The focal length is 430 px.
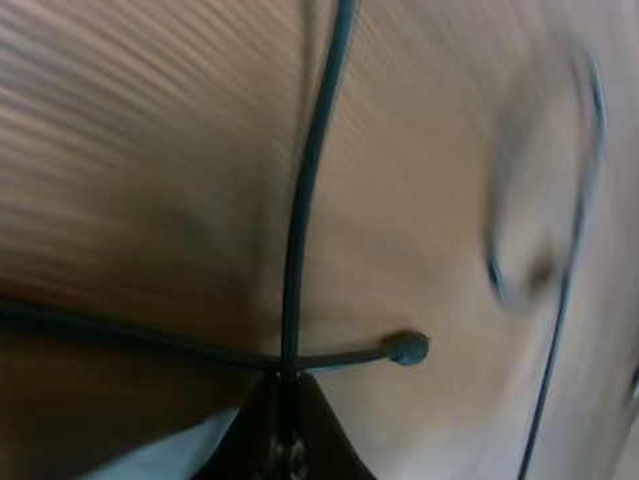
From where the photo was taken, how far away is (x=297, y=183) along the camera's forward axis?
3.77 inches

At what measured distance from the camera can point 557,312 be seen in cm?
26.9

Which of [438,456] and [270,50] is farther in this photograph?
[438,456]

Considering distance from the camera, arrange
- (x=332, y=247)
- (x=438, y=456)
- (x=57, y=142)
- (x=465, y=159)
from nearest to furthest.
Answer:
(x=57, y=142) → (x=332, y=247) → (x=465, y=159) → (x=438, y=456)

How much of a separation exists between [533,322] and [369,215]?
16.8 centimetres

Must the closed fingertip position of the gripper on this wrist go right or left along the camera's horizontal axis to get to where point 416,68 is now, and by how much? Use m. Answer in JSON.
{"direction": "right", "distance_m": 0.033}

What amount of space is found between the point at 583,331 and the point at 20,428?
36.3 centimetres

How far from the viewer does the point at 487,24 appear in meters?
0.136

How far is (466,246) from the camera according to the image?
161mm

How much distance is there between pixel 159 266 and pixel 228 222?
0.053ft

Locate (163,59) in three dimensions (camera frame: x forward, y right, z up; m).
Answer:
(0.069, -0.026, 0.029)

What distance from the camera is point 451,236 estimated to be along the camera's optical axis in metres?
0.152

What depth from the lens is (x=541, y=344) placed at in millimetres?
263

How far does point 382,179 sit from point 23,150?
8.3 centimetres

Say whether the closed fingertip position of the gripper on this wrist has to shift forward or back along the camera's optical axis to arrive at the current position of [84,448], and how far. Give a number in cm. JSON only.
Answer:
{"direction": "back", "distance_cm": 2.0}

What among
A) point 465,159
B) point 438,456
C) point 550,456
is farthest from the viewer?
point 550,456

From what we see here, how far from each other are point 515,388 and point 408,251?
163mm

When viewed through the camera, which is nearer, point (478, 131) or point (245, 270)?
point (245, 270)

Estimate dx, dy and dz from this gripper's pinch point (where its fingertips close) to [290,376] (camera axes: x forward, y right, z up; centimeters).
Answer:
(0.5, 0.0, 0.2)

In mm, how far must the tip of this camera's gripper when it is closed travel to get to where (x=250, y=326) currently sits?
17

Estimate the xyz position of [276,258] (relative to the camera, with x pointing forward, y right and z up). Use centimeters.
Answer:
(9.7, -1.0, -0.4)

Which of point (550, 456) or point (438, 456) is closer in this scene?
point (438, 456)

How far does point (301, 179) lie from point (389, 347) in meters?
0.070

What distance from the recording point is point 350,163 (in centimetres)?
10.7

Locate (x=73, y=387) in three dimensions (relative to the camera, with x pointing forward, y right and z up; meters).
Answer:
(0.071, -0.042, -0.025)

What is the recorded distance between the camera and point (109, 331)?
73mm

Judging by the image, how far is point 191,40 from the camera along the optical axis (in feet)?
0.234
